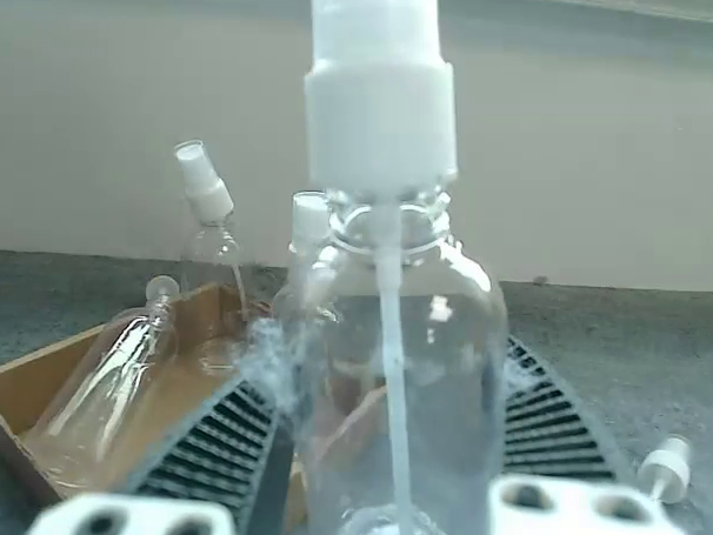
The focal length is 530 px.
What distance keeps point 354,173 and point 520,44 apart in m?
0.380

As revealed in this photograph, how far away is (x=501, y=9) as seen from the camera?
1.297 feet

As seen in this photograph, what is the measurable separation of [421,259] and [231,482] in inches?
1.93

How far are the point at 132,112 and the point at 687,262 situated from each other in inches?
20.06

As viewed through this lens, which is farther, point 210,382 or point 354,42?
point 210,382

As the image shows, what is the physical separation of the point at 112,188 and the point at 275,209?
135 mm

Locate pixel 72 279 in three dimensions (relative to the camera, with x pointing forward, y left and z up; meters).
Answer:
(0.426, 0.228, -0.009)

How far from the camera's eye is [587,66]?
1.372ft

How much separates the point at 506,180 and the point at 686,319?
187 mm

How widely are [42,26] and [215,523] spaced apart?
42.7 cm

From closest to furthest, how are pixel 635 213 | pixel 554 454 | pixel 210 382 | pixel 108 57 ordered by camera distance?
pixel 554 454
pixel 210 382
pixel 108 57
pixel 635 213

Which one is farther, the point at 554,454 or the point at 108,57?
the point at 108,57

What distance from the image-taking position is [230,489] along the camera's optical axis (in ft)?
0.285

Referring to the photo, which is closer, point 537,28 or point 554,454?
point 554,454

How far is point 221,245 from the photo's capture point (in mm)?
301

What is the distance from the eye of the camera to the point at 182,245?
0.469 metres

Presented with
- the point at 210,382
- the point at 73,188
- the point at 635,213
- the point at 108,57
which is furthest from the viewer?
the point at 635,213

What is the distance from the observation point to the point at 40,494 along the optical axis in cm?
23.9

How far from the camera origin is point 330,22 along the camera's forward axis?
0.288ft

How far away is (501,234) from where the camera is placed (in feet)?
1.582

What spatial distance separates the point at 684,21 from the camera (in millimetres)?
404

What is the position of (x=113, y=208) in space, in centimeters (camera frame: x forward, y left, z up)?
(45.0, 20.6, 5.0)

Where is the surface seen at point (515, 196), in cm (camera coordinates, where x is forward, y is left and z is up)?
(46.6, -14.0, 6.2)
